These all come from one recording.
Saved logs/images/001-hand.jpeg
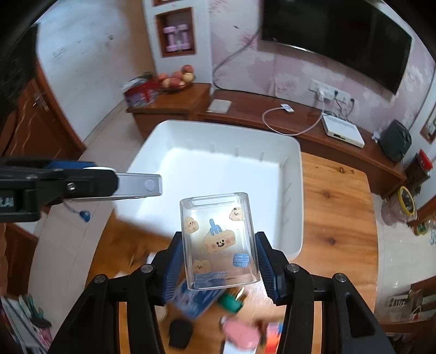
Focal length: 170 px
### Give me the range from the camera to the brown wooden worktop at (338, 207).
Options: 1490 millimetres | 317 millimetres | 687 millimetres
317 millimetres

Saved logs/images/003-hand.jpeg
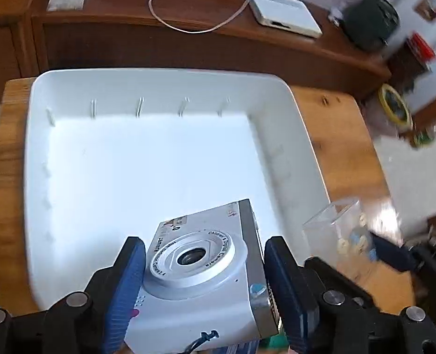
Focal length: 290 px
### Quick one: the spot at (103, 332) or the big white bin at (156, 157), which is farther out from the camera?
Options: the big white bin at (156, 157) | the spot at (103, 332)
the big white bin at (156, 157)

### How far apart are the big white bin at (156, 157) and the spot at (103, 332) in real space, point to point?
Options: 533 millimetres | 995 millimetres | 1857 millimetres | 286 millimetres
286 millimetres

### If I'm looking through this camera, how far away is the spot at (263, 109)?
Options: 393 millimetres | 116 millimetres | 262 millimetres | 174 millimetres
393 millimetres

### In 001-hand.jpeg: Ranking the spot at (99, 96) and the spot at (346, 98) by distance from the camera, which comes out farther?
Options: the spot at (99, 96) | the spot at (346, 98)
the spot at (99, 96)

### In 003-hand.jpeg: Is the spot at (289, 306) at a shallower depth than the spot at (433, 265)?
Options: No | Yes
Yes

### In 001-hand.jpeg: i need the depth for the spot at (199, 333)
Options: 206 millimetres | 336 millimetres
206 millimetres

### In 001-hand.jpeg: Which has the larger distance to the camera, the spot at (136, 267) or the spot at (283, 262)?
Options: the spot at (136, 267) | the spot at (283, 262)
the spot at (136, 267)

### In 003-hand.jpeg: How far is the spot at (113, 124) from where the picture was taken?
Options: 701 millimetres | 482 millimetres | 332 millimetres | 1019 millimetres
332 millimetres

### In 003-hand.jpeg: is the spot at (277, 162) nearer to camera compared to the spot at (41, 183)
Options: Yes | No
No

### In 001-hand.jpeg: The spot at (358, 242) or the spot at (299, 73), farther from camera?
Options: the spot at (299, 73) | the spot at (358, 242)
the spot at (299, 73)

